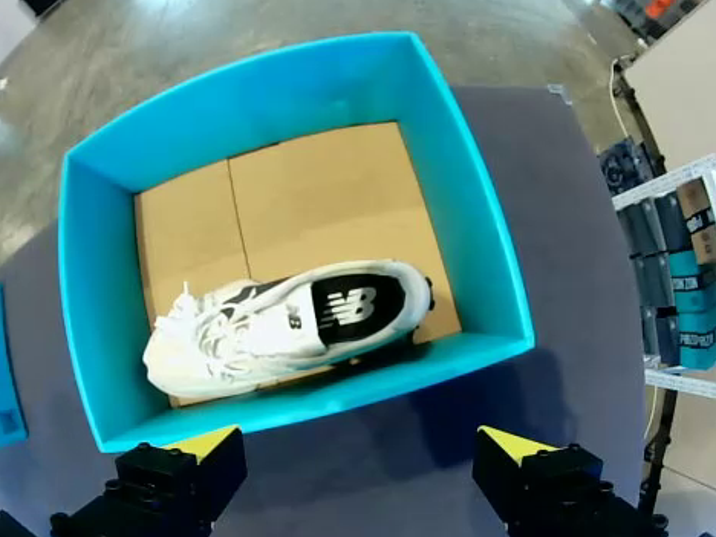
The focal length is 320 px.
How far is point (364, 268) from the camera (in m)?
0.247
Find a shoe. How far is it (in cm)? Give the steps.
Pixel: (225, 343)
Edge pixels: (281, 281), (294, 372)
Size in pixels = sqrt((294 - 281)**2 + (372 - 281)**2) = 92 px
True size ~ 7.0 cm
Distance = focal length * true size / size in pixels = 320 * 7.0 / 92 = 24.3 cm
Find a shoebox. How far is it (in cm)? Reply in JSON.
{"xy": [270, 100], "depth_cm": 26.1}
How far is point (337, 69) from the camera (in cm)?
24.1
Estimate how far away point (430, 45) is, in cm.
109.3
